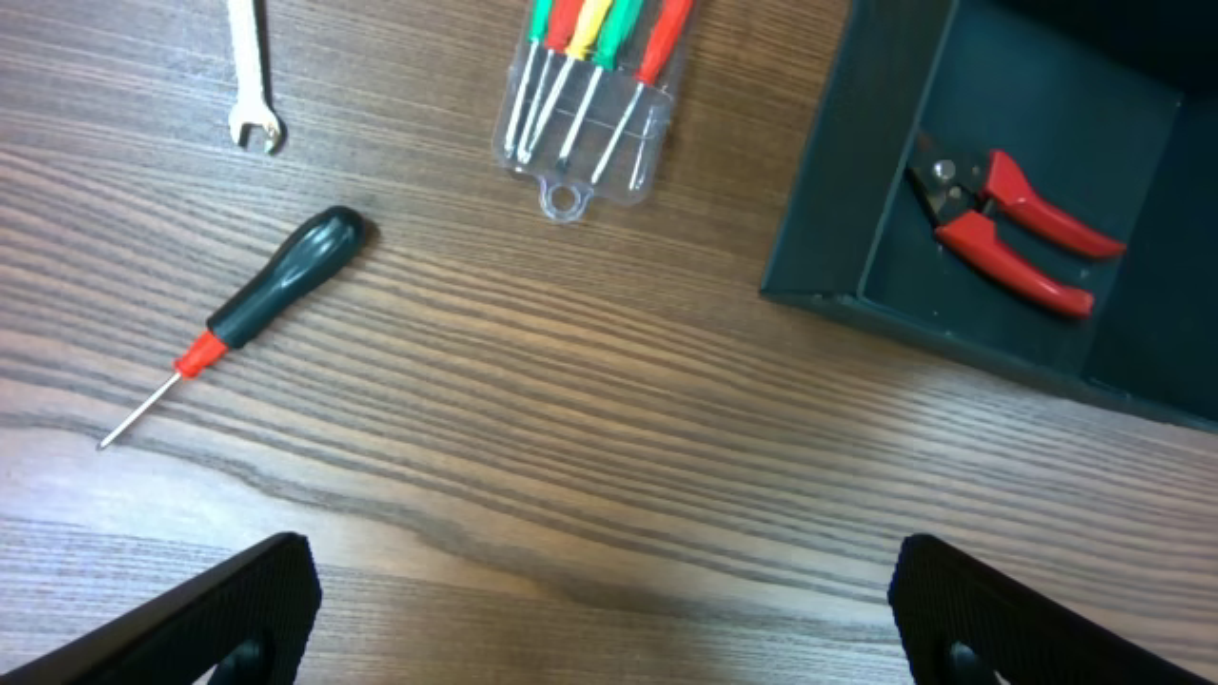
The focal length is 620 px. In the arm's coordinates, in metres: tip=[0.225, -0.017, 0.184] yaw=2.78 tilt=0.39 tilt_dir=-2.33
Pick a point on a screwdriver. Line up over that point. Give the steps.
Screwdriver: pixel (324, 244)
Going straight down, the gripper lands at: (542, 374)
Error right in the image: about -0.090 m
Error up in the image: about 0.057 m
Image right, in the arm's axes = (cos(yaw), sin(yaw)) = (cos(2.78), sin(2.78)) = (-0.935, 0.354)
Image up, in the arm's axes = (-sin(yaw), cos(yaw)) = (-0.354, -0.935)
Move = error right * image right + error up * image up = -0.090 * (-0.935, 0.354) + 0.057 * (-0.354, -0.935) = (0.064, -0.085) m
Goal = tip + move = (0.225, -0.017) + (0.064, -0.085) = (0.289, -0.102) m
Distance to move = sqrt(0.064^2 + (-0.085)^2) = 0.106 m
Lined up before moving (within 0.02 m)? 0.106 >= 0.02, so no
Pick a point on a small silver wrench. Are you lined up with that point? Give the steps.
Small silver wrench: pixel (252, 113)
Going straight down, the gripper lands at: (542, 374)
Error right in the image: about -0.120 m
Error up in the image: about 0.112 m
Image right, in the arm's axes = (cos(yaw), sin(yaw)) = (cos(2.78), sin(2.78)) = (-0.935, 0.354)
Image up, in the arm's axes = (-sin(yaw), cos(yaw)) = (-0.354, -0.935)
Move = error right * image right + error up * image up = -0.120 * (-0.935, 0.354) + 0.112 * (-0.354, -0.935) = (0.073, -0.147) m
Goal = tip + move = (0.225, -0.017) + (0.073, -0.147) = (0.298, -0.164) m
Distance to move = sqrt(0.073^2 + (-0.147)^2) = 0.164 m
Lined up (within 0.02 m)? 0.164 >= 0.02, so no
